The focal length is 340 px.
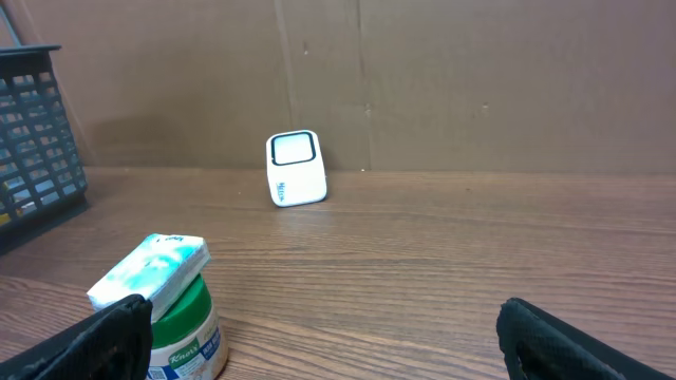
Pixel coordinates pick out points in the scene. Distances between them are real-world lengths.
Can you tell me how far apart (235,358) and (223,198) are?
352mm

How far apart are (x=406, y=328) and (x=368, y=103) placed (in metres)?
0.397

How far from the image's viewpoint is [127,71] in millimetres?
742

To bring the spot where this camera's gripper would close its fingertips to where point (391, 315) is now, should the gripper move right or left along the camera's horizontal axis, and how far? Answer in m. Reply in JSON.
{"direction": "right", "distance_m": 0.054}

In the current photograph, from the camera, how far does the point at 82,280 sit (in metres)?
0.434

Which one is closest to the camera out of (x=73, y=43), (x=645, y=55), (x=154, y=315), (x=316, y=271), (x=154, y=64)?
(x=154, y=315)

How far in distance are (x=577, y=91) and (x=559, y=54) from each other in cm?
6.0

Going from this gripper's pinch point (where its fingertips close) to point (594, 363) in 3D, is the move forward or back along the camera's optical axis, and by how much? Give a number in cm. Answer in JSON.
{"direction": "back", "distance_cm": 3.3}

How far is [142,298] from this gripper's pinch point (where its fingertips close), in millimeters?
52

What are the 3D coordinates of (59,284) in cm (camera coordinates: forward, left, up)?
(43.1, 34.9, -12.2)

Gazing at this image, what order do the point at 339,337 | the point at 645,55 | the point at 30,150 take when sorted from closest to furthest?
the point at 339,337, the point at 645,55, the point at 30,150

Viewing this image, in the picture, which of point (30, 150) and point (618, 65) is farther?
point (30, 150)

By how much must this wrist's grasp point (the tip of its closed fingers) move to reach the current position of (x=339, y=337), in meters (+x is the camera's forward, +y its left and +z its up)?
(0.216, -0.004, -0.100)

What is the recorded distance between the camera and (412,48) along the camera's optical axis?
0.535m

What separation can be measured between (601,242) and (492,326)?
19.3 cm

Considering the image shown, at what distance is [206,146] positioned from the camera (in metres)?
0.759

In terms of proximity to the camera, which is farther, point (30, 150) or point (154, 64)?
point (154, 64)

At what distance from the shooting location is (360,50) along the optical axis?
562mm

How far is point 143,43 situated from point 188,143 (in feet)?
0.714

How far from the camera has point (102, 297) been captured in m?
0.232

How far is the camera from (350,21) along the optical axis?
548 millimetres

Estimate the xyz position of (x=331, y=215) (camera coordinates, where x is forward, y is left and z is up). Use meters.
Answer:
(0.510, 0.006, -0.040)

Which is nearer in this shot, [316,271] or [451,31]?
[316,271]

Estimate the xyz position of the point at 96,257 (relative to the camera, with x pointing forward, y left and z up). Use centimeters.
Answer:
(48.1, 33.7, -9.7)

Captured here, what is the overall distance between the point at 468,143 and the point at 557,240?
0.224 meters

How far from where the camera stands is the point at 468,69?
52.2 centimetres

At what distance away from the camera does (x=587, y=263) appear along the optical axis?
1.174ft
